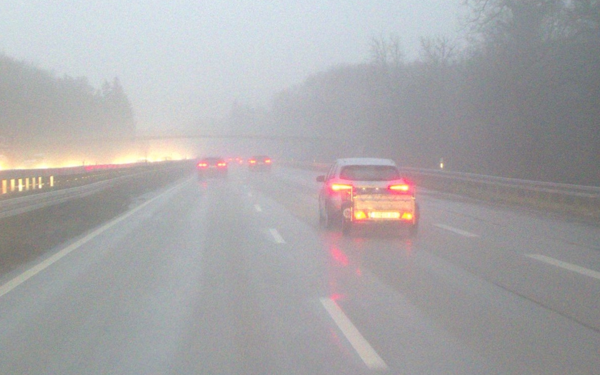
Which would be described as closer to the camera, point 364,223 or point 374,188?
point 364,223

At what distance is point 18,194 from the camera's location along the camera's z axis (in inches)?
1266

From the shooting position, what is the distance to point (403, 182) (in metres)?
35.1

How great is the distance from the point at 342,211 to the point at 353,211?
214 millimetres

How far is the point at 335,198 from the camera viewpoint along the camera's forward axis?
105 ft

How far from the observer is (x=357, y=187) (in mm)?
31997

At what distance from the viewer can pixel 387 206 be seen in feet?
105

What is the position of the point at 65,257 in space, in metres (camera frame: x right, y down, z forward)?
(-3.35, 1.00, 24.51)

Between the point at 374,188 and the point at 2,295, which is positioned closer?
the point at 2,295

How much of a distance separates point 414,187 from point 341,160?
1.45 metres

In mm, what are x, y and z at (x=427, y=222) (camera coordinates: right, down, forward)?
(2358, 650, 32010)

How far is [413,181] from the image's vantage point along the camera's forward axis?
105 feet

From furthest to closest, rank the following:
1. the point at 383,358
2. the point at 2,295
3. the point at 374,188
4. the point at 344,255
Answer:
the point at 374,188 > the point at 344,255 > the point at 2,295 > the point at 383,358

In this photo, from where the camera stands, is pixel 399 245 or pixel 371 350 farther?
pixel 399 245

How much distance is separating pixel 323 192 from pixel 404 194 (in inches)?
138

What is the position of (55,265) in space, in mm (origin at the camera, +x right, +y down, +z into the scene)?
(-3338, 1063, 23353)

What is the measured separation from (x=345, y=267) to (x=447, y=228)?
2032mm

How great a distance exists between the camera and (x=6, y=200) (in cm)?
3049

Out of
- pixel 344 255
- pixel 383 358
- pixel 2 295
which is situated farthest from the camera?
pixel 344 255

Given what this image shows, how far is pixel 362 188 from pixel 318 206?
313 cm

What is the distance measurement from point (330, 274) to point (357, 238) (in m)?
0.84

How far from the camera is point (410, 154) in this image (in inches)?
1261

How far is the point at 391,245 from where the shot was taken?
105 ft
